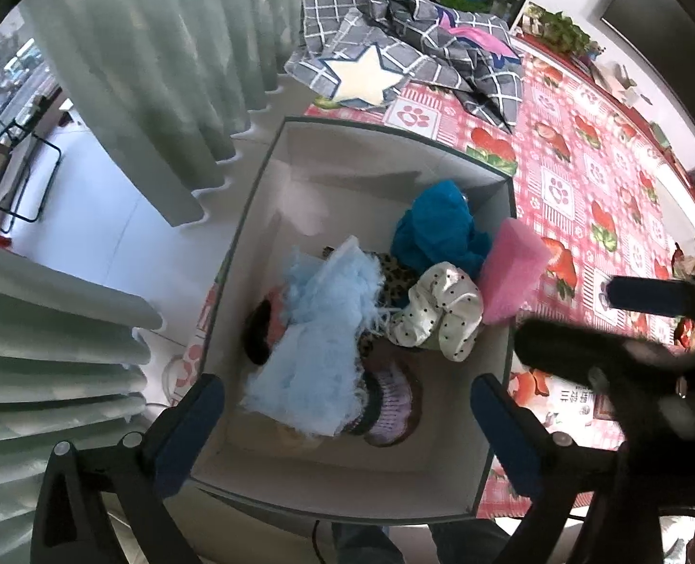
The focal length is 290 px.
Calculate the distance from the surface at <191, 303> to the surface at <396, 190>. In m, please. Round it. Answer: Looks like 0.76 m.
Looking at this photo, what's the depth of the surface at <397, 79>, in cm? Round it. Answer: It's about 34 cm away.
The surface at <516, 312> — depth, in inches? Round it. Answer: Around 7 in.
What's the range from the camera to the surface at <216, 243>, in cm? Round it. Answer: Looks like 86 cm.
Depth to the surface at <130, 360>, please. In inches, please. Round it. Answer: The depth is 26 in.
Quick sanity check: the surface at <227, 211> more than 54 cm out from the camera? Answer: yes
